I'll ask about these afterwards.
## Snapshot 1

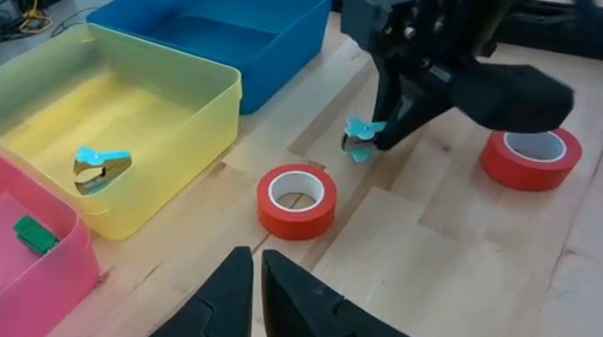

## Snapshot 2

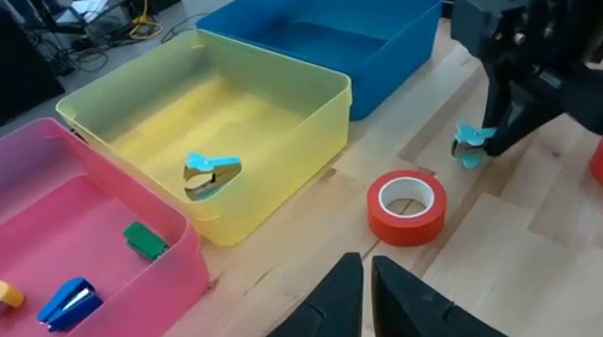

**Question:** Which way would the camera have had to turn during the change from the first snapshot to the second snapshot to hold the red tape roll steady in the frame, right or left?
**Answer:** right

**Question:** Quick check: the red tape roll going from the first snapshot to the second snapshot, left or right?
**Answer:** right

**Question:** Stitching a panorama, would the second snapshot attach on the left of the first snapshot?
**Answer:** yes

